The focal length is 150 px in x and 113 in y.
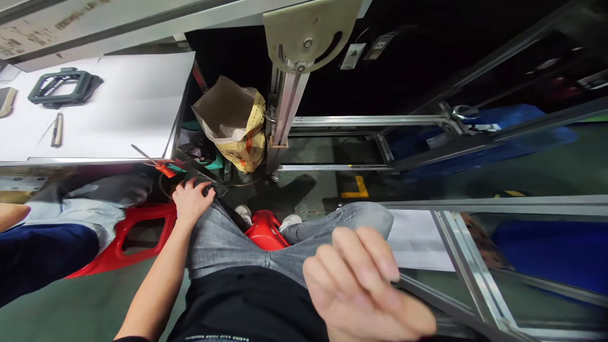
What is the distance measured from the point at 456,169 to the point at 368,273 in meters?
1.56

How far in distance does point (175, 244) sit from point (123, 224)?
1.895 feet

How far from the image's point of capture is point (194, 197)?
34.1cm

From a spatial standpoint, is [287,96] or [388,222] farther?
[388,222]

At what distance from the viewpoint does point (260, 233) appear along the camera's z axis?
0.52 metres

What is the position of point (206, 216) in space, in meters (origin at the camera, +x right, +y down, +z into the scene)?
(-0.265, 0.171, 0.372)

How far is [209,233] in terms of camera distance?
352 mm

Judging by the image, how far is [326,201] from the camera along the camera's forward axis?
116.7 cm

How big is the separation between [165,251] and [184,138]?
93.8 cm

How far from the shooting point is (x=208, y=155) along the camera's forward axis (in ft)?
2.66

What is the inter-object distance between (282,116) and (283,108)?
35 millimetres

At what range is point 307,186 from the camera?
45.29 inches

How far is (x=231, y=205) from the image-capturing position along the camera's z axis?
1.00m

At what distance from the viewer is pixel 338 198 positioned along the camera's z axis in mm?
1198

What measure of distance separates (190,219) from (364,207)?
0.47 metres

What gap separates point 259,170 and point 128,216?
81.7 cm

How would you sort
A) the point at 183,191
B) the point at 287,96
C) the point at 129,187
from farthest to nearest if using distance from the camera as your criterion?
the point at 129,187 → the point at 183,191 → the point at 287,96

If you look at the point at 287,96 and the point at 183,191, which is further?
the point at 183,191

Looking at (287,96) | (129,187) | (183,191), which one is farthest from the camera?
(129,187)

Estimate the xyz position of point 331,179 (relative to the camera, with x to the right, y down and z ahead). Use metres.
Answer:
(0.176, 0.082, 1.209)

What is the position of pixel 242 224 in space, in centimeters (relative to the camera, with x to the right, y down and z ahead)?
(-25.5, 30.6, 61.5)

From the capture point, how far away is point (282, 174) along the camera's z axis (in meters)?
1.13

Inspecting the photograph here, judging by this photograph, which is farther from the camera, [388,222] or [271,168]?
[271,168]
